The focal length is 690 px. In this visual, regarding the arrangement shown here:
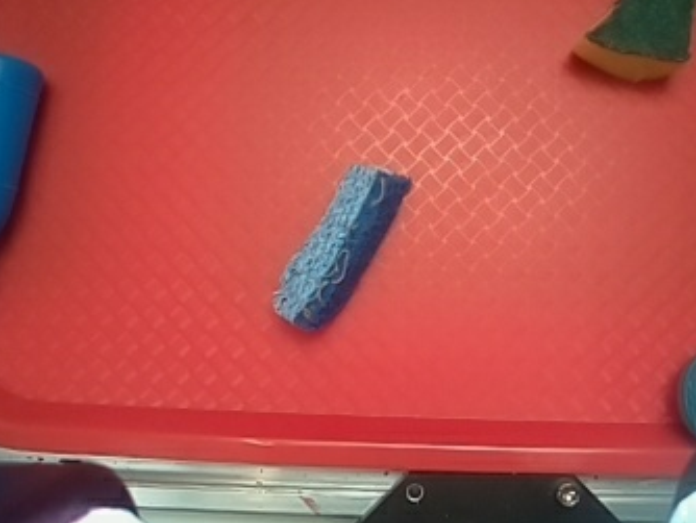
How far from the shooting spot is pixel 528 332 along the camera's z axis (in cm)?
28.8

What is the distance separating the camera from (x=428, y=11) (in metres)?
0.304

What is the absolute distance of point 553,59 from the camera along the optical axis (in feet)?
0.977

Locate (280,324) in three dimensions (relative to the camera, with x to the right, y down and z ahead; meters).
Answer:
(-0.029, 0.027, 0.296)

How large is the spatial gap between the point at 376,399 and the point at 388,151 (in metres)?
0.107

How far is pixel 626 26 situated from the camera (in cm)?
26.7

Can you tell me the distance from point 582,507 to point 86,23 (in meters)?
0.304

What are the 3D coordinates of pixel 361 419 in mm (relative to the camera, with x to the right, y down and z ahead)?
(5, 67, 289)

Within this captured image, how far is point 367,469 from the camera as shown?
0.918ft

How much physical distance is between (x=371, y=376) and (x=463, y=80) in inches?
5.30

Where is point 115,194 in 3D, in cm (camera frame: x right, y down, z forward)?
(-10.3, -2.9, 30.8)

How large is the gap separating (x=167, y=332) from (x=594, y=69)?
219 millimetres

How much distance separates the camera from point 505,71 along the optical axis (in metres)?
0.299

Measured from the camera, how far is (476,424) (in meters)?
0.284

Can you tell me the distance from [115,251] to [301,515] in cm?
14.0

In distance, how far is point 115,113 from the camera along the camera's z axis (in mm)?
312

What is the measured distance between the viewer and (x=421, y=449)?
0.275 meters

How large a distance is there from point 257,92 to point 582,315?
0.563ft
